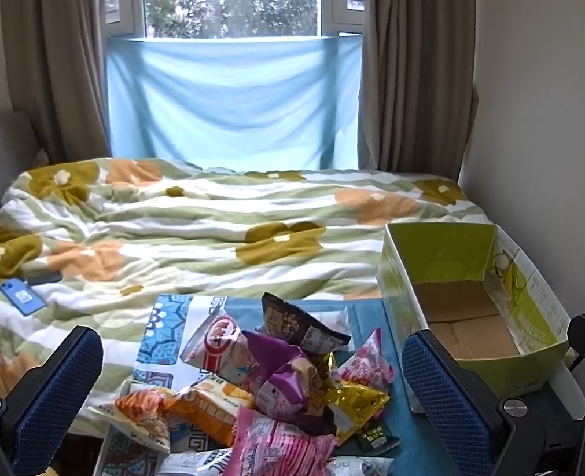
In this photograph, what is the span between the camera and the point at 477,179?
4.817 ft

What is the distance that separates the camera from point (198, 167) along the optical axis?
1515 millimetres

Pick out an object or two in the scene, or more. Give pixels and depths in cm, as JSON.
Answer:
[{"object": "blue phone", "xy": [26, 296], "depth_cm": 74.9}, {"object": "pink packet", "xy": [283, 460], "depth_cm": 28.7}, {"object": "flowered quilt", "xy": [167, 234], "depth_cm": 107.6}]

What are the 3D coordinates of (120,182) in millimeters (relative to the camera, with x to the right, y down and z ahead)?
(-657, -212, 1241)

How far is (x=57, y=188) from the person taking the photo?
107.9cm

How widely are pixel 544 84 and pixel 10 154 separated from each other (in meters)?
2.065

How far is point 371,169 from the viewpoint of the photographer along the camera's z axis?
1572 mm

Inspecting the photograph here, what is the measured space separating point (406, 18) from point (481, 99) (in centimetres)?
48.6

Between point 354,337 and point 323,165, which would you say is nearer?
point 354,337

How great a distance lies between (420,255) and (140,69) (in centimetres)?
145.8

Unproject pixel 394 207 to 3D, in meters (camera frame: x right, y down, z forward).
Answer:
(0.356, -0.106, 1.206)

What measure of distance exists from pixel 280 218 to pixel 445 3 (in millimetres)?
1195

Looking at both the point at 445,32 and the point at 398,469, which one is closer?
the point at 398,469

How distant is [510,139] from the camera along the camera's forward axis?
3.908 ft

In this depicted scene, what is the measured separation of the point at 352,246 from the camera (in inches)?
41.13

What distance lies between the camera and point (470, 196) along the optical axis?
5.038 feet

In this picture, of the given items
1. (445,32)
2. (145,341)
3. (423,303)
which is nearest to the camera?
(145,341)

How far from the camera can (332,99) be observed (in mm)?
1585
